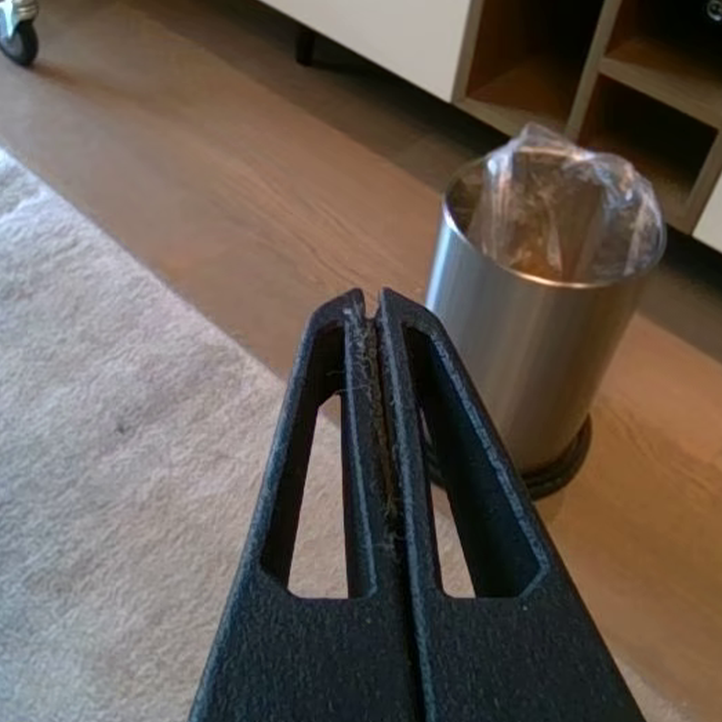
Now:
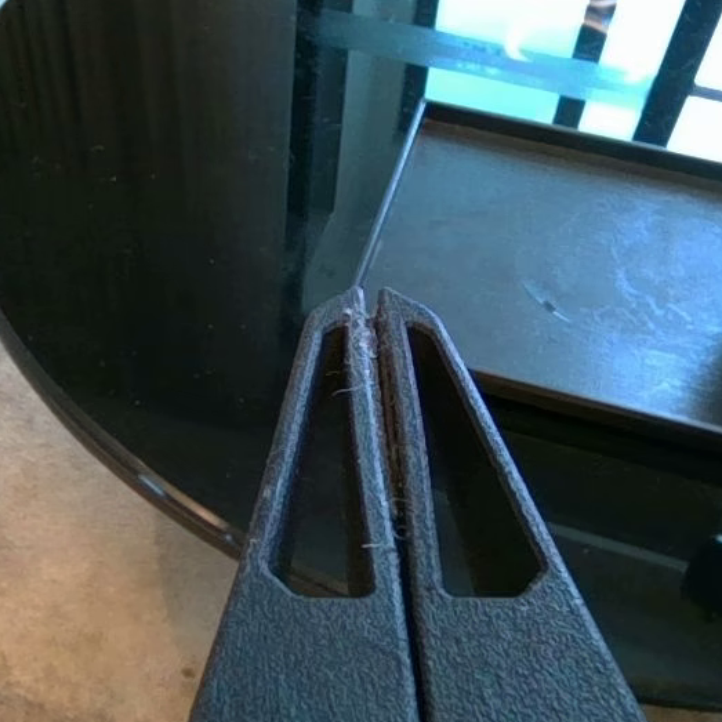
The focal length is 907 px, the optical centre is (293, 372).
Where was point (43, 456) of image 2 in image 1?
out of view
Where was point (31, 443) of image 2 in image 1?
out of view
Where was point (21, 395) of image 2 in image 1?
out of view
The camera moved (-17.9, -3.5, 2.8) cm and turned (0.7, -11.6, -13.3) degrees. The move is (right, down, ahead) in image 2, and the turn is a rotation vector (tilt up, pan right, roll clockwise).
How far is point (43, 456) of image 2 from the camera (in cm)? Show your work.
Same point in image 1: out of view, so can't triangulate
Depth ≈ 95.6 cm
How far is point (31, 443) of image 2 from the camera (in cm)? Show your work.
Same point in image 1: out of view, so can't triangulate
Depth ≈ 96.6 cm
